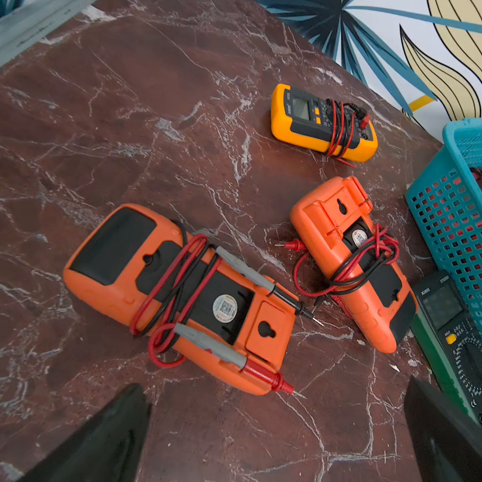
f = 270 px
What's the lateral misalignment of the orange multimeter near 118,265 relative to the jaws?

Looks like 10.9 cm to the left.

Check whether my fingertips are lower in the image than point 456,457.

No.

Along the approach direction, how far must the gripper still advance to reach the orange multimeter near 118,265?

9.6 cm from the fingertips.

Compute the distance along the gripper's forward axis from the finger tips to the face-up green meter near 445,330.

17.3 cm or so.

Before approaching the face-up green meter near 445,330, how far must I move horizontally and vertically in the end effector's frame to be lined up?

It's 19.5 cm to the right and 14.2 cm down in the gripper's frame.

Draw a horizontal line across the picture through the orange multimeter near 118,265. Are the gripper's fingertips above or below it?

In the picture, the gripper's fingertips are below the orange multimeter near 118,265.

